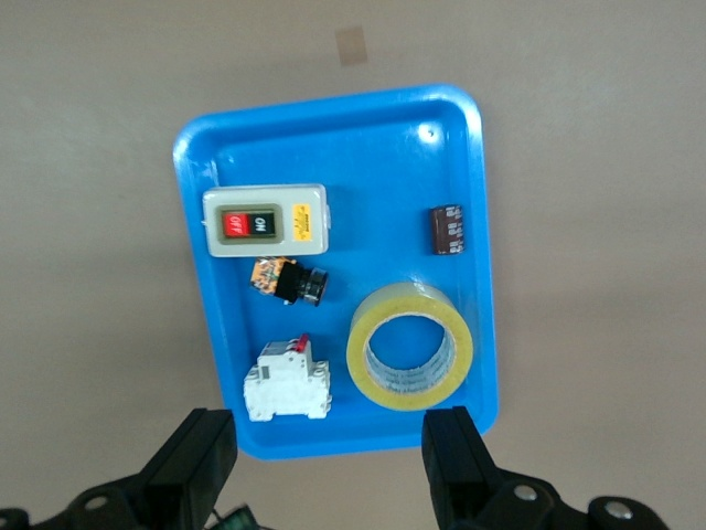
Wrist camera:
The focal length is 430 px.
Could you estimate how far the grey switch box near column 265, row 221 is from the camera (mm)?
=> Approximately 352 mm.
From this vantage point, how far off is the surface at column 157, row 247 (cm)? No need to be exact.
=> Its depth is about 41 cm.
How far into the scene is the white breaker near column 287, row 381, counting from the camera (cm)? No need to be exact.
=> 40 cm or so.
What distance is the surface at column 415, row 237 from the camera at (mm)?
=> Its depth is about 407 mm.
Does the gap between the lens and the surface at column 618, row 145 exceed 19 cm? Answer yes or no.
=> Yes
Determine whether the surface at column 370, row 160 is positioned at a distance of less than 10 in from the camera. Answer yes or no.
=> No
